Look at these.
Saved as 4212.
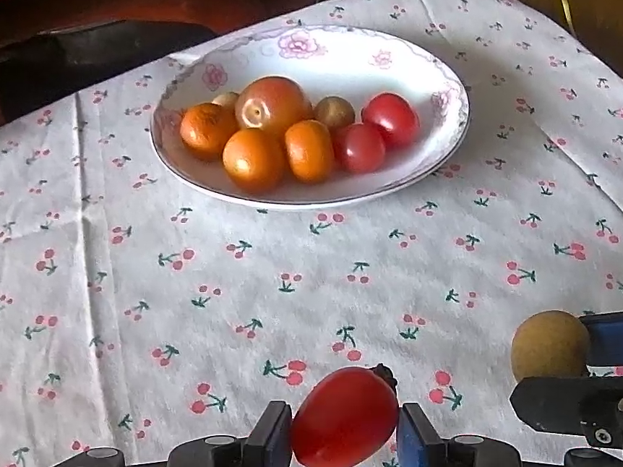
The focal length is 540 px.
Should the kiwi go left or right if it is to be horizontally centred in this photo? left
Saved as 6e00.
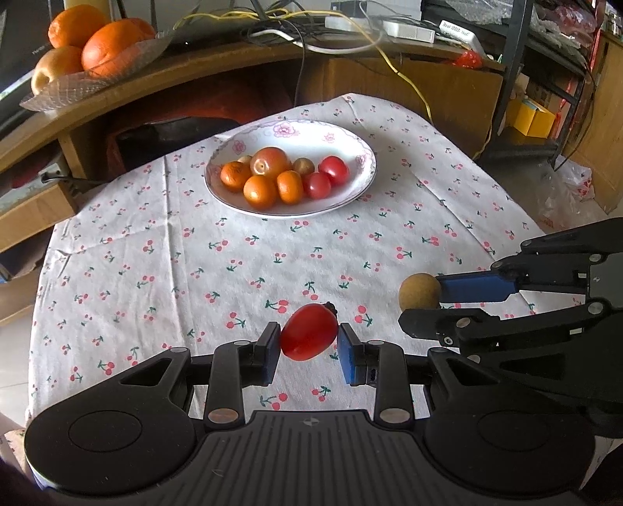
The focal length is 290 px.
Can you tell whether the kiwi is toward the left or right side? right
